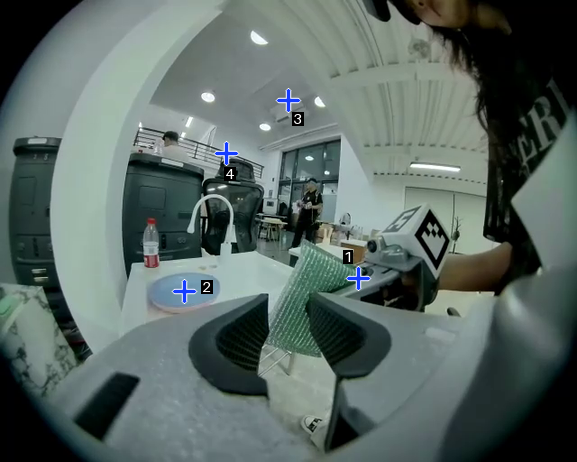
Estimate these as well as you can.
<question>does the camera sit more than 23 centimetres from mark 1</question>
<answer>No.</answer>
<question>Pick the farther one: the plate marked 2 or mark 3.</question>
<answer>Mark 3.</answer>
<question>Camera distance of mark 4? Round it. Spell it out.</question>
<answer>Five hundred fifty-two centimetres.</answer>
